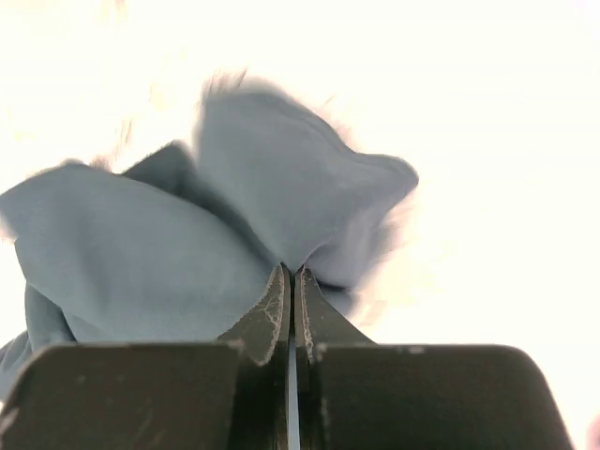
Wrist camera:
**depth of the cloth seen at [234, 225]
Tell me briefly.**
The cloth seen at [234, 225] is at a depth of 23.0 centimetres.

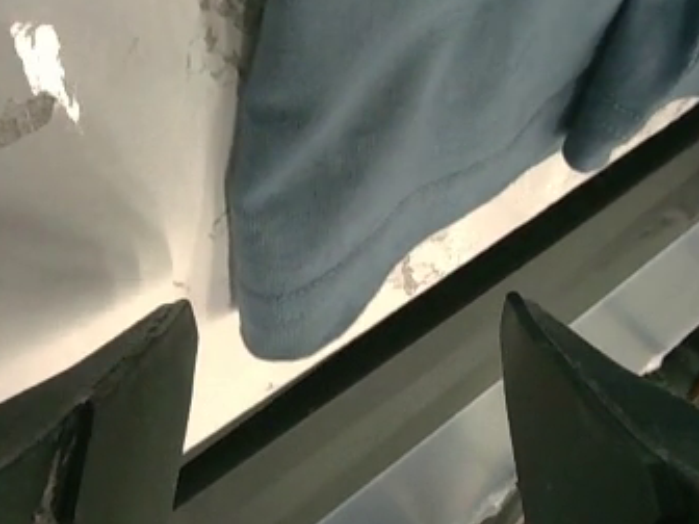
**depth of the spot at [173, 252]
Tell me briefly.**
The spot at [173, 252] is at a depth of 15.7 centimetres.

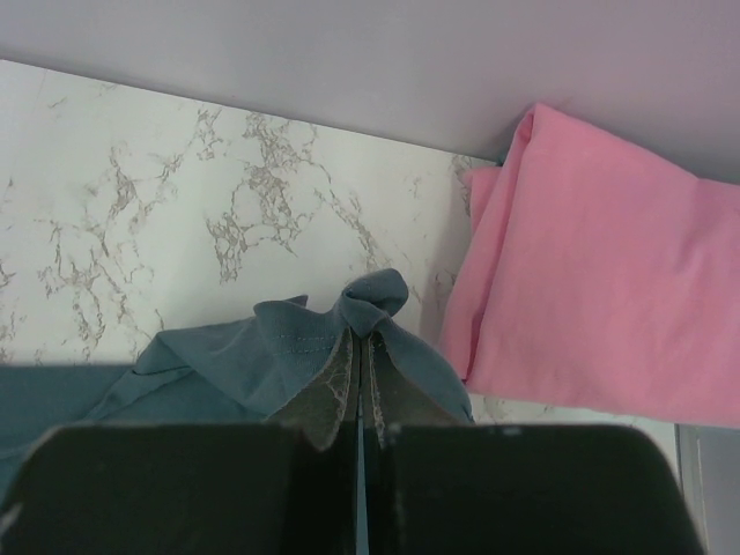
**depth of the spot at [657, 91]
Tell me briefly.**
The spot at [657, 91] is at a depth of 28.7 centimetres.

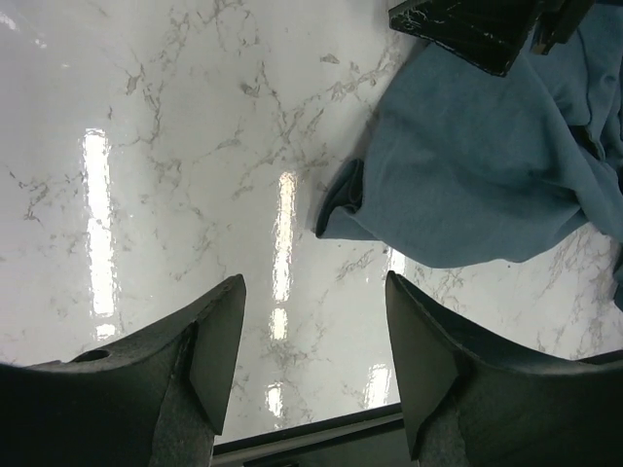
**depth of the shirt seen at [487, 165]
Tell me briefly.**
The shirt seen at [487, 165] is at a depth of 33.4 centimetres.

